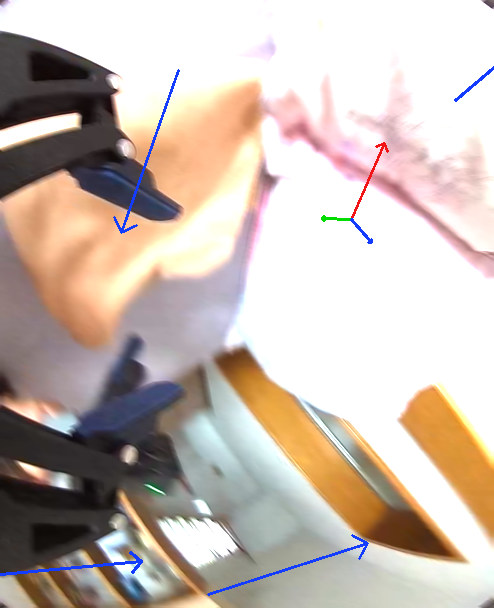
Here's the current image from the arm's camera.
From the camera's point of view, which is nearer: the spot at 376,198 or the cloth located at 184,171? spot at 376,198
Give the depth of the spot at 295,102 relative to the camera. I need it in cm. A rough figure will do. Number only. 18
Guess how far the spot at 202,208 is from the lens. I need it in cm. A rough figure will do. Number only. 27
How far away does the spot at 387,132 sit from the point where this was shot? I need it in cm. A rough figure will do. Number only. 15
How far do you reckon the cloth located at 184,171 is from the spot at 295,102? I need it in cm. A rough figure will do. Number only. 13
